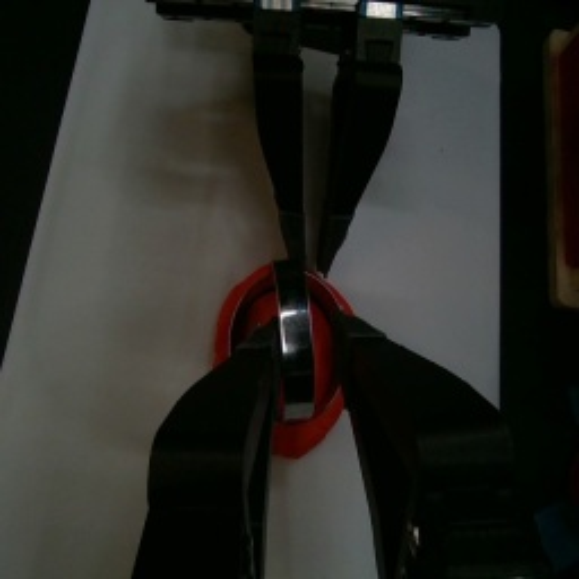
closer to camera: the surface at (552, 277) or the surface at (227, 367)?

It looks like the surface at (227, 367) is nearer.

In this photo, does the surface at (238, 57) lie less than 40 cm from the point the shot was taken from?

yes

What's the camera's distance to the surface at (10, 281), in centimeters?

Close to 19.3 cm.

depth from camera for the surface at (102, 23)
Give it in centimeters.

It's 22.1 cm away.

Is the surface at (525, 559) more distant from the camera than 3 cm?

yes

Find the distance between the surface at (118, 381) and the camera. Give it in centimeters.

19.0 cm.

